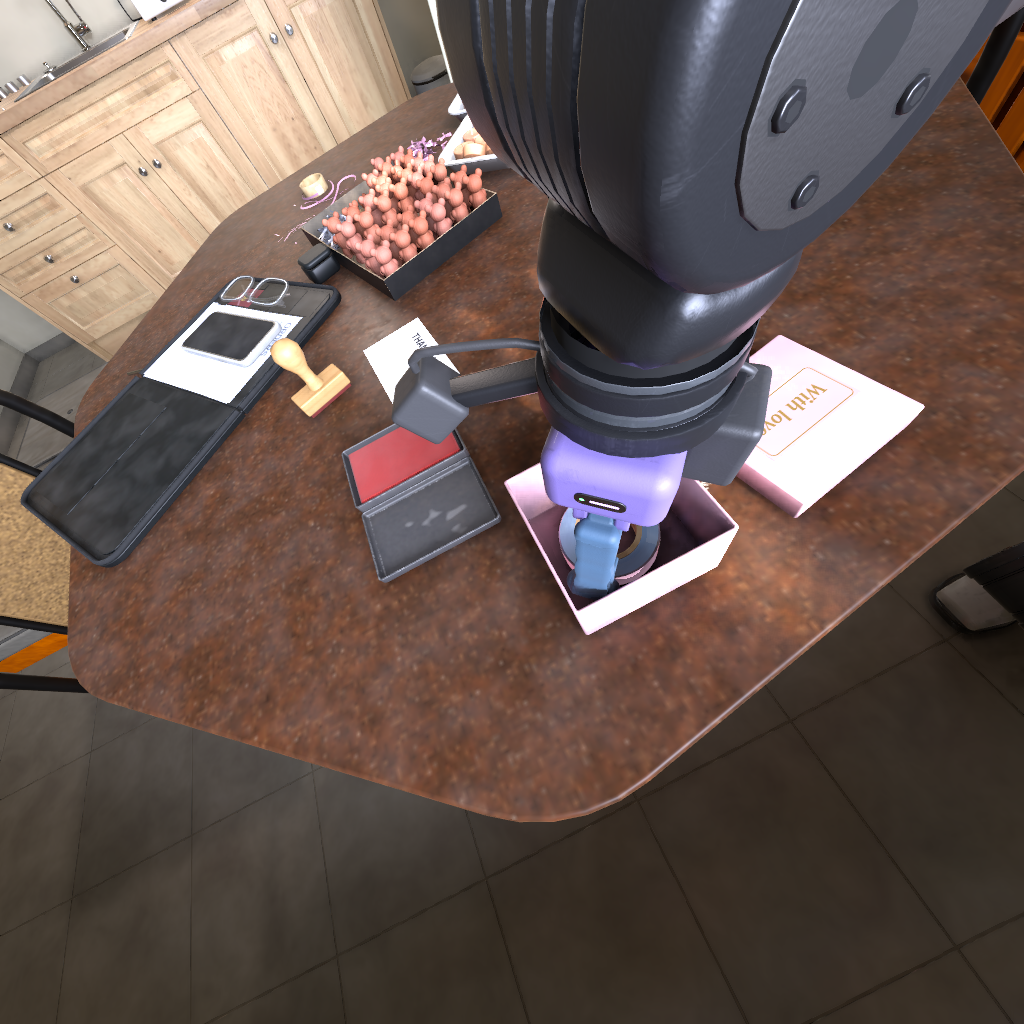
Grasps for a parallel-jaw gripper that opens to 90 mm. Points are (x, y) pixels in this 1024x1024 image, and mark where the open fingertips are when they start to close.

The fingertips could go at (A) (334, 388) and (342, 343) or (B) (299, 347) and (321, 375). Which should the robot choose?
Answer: B

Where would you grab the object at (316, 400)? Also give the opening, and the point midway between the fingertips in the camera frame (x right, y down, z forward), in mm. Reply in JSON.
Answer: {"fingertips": [[293, 390], [304, 347]], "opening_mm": 62, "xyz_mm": [-219, -147, 414]}

